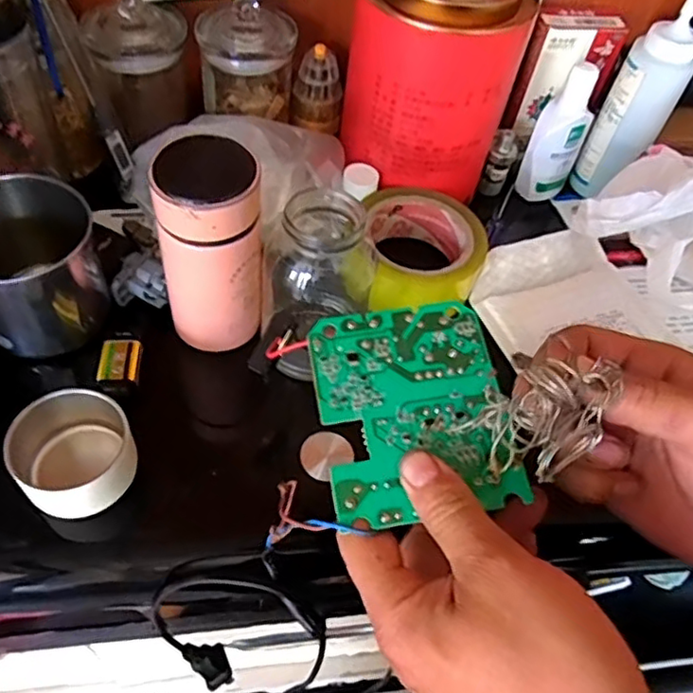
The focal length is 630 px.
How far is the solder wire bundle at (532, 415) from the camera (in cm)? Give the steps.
Opposite edges: (493, 476), (612, 362)
True size ~ 6.3 cm
Size in the image = sqrt((612 - 493)**2 + (476 - 362)**2) = 165 px
Distance from the camera = focal length * true size / size in the image = 630 * 6.3 / 165 = 24.1 cm
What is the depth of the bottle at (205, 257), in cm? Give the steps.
Opposite edges: (202, 133), (210, 352)
True size ~ 14.1 cm
Size in the image = sqrt((210 - 202)**2 + (352 - 133)**2) = 219 px
Distance from the camera = focal length * true size / size in the image = 630 * 14.1 / 219 = 40.6 cm
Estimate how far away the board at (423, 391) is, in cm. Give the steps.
Opposite edges: (382, 310), (417, 522)
True size ~ 9.7 cm
Size in the image = sqrt((417 - 382)**2 + (522 - 310)**2) = 215 px
Distance from the camera = focal length * true size / size in the image = 630 * 9.7 / 215 = 28.4 cm
